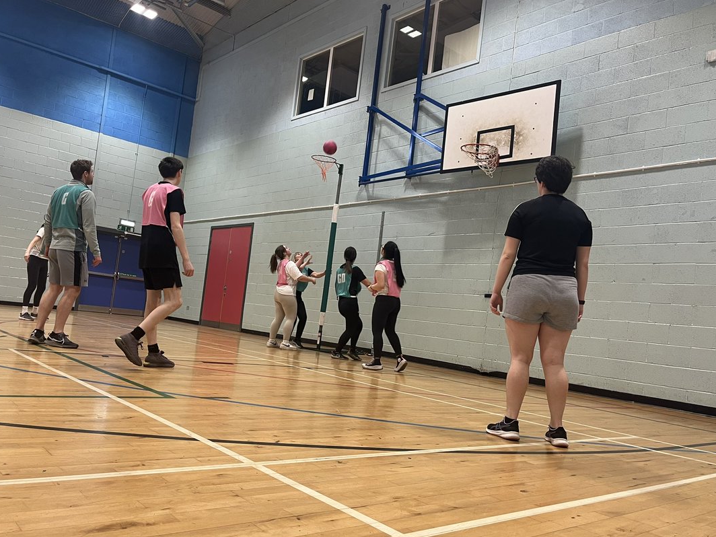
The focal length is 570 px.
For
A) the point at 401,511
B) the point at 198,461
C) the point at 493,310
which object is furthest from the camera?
the point at 493,310

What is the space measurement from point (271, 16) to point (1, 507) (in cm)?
1342

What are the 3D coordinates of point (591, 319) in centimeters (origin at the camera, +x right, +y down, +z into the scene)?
(287, 63, 702)

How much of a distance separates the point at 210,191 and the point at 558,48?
9.14 metres

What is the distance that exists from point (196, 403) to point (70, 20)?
531 inches

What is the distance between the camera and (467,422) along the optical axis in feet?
12.0

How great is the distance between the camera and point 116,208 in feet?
46.2

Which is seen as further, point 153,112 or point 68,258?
point 153,112

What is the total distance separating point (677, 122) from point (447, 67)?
384 centimetres

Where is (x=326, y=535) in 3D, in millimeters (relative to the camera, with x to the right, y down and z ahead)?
(-82, 703, 1470)

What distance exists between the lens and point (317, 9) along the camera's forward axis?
468 inches

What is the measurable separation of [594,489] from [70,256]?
4563mm

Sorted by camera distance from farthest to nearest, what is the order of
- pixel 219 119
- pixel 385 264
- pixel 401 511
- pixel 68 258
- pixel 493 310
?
pixel 219 119
pixel 385 264
pixel 68 258
pixel 493 310
pixel 401 511

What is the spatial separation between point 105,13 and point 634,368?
1378cm

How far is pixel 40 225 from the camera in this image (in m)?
12.9

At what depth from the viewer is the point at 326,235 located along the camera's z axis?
35.6 ft

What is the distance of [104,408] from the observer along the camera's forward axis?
9.10 ft

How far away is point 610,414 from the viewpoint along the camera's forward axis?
16.9ft

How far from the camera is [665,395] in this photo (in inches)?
248

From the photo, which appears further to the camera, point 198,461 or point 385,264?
point 385,264

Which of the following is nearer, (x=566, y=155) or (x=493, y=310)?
(x=493, y=310)

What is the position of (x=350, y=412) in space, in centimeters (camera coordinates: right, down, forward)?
(-4, 89, 350)

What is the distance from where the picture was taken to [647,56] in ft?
23.0
